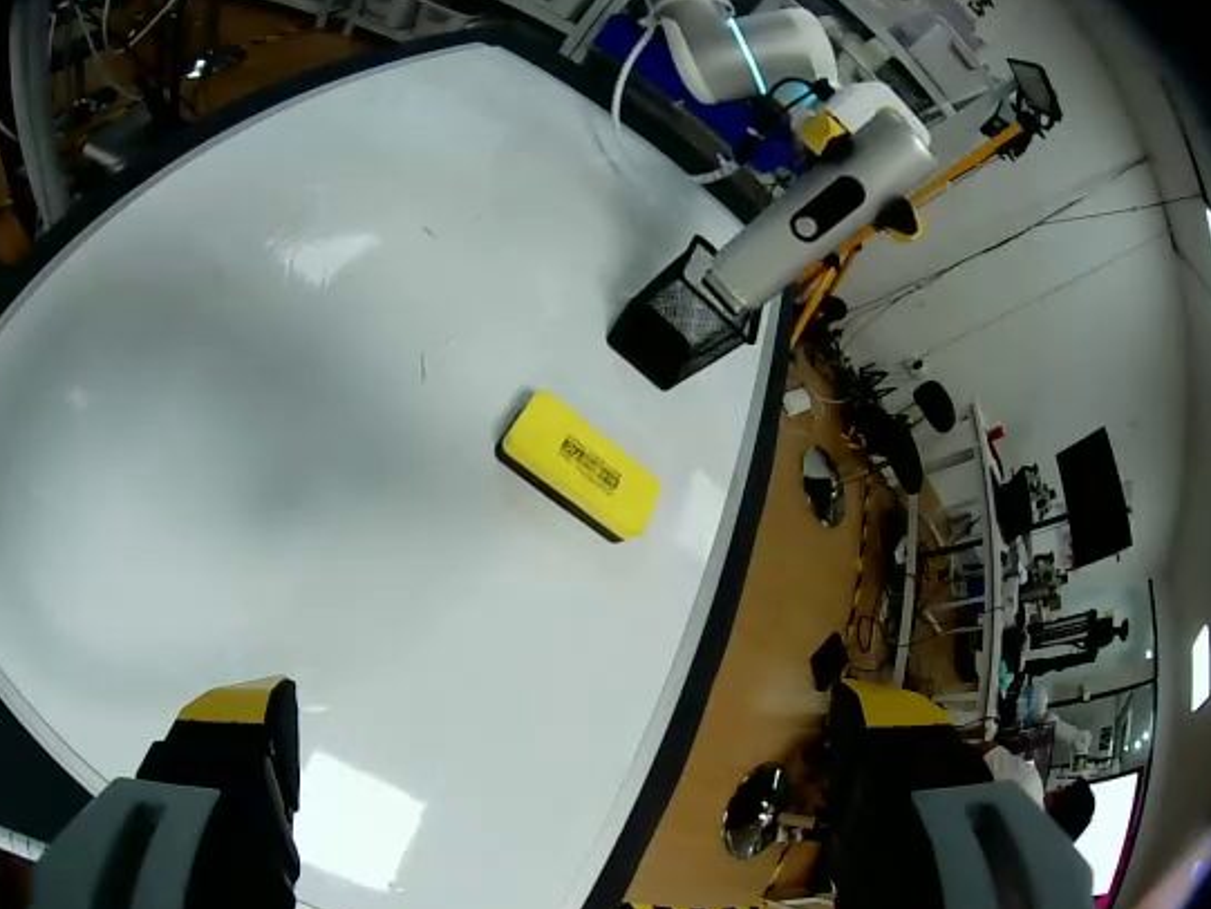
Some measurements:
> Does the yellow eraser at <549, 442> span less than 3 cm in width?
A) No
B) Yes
A
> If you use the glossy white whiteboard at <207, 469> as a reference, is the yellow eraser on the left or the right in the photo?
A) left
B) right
B
